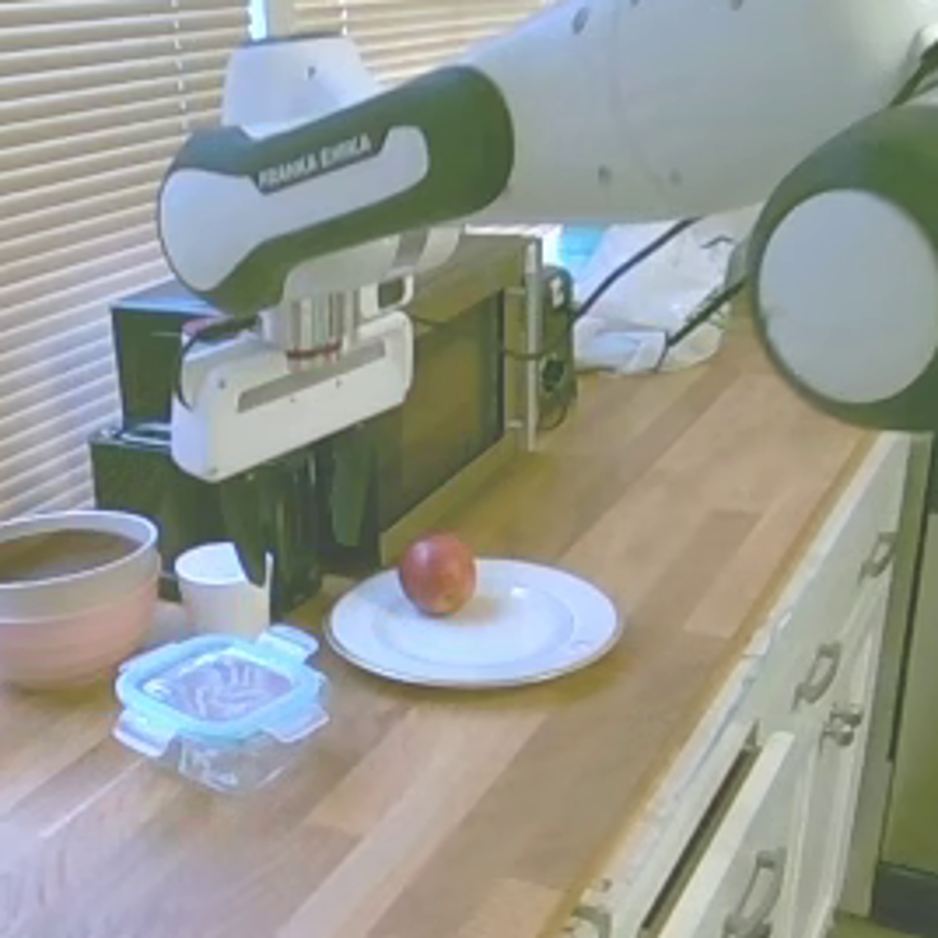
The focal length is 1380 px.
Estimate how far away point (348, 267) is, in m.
0.739
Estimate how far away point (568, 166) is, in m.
0.572
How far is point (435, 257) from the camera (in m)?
0.774
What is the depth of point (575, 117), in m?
0.560
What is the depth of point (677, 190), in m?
0.563
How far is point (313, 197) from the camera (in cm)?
65.2
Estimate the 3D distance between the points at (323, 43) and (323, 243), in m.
0.188
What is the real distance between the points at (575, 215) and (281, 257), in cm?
15.4
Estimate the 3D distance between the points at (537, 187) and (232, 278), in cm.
18.6
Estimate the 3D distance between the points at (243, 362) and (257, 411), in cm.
3.6
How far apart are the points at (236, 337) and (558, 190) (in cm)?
31.3
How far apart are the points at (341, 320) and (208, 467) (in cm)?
12.3
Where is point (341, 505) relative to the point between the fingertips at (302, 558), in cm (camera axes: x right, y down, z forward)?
2.8, -3.8, 0.9
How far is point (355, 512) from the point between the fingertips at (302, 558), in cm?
5.1
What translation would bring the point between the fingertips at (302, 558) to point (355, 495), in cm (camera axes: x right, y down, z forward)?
3.7, -4.5, -0.1
